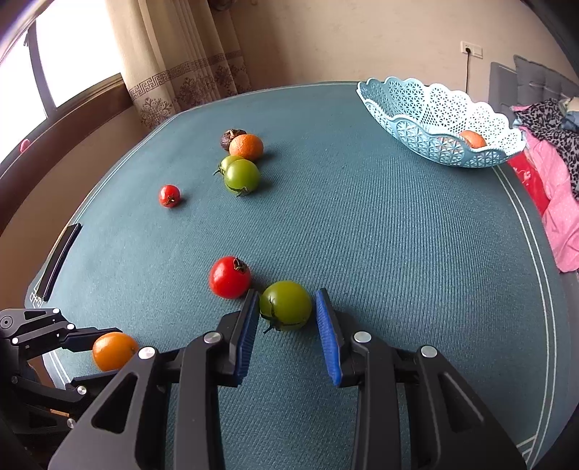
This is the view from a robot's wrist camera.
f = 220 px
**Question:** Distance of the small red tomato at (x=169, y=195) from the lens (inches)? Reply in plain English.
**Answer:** The small red tomato at (x=169, y=195) lies at roughly 8.8 inches from the camera.

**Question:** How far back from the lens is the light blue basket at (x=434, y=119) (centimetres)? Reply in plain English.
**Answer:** Looking through the camera, the light blue basket at (x=434, y=119) is about 24.0 centimetres away.

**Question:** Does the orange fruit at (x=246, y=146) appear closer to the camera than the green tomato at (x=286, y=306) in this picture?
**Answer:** Nope.

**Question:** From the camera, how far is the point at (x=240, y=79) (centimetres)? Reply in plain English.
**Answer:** From where the picture was taken, the point at (x=240, y=79) is about 116.5 centimetres away.

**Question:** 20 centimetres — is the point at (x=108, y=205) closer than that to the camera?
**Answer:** Nope.

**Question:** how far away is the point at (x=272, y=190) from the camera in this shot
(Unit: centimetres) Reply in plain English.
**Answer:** Seen from the camera, the point at (x=272, y=190) lies at a depth of 21.1 centimetres.

